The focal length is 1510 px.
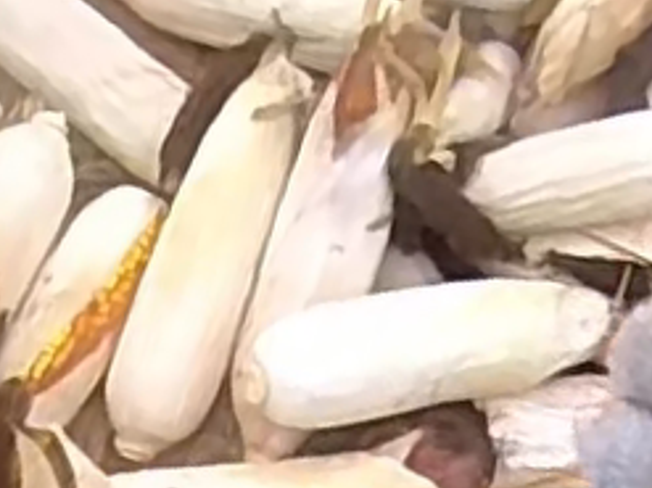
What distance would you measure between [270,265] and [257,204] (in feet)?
0.107

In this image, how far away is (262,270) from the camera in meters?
0.792

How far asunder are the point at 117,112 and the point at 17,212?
93 mm

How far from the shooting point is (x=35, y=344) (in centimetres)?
76.3

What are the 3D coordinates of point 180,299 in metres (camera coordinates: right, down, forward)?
(-0.076, 0.029, 0.779)

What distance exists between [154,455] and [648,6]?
37.4 centimetres

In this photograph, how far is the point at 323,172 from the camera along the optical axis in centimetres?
77.5

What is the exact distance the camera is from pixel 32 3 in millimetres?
868

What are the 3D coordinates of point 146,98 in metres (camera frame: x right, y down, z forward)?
(-0.101, -0.082, 0.841)

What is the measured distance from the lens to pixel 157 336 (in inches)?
30.61

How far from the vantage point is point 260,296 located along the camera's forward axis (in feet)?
2.586

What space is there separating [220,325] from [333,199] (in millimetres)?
90

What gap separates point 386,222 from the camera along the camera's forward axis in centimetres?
78.6

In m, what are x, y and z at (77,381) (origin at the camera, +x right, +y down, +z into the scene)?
(-0.127, 0.070, 0.767)

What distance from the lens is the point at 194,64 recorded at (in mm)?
904

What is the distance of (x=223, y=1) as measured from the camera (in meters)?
0.883

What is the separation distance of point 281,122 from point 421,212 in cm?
9.2
